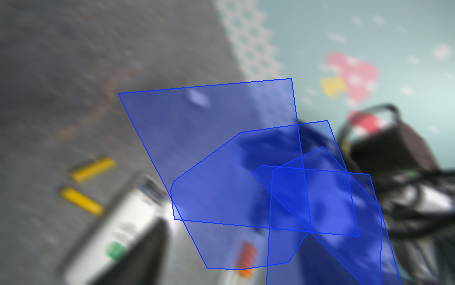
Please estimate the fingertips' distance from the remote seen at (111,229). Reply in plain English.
18.9 cm, roughly.
